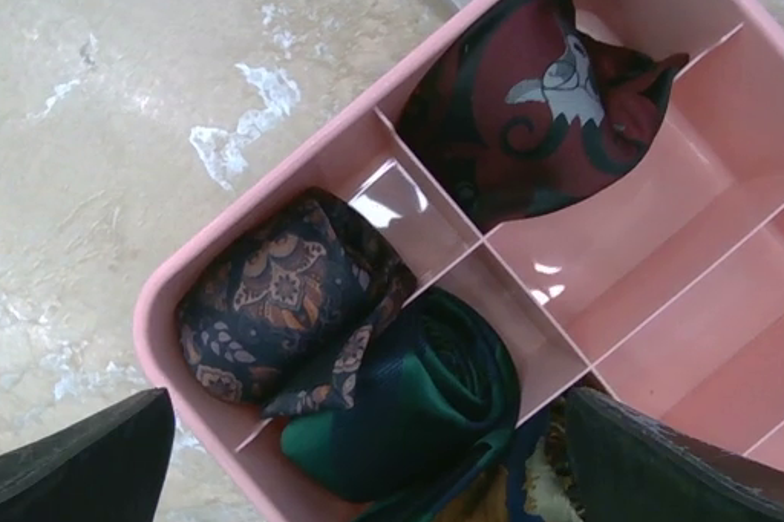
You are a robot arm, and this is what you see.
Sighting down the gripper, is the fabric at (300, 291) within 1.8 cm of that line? No
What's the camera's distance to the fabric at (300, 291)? 22.1 cm
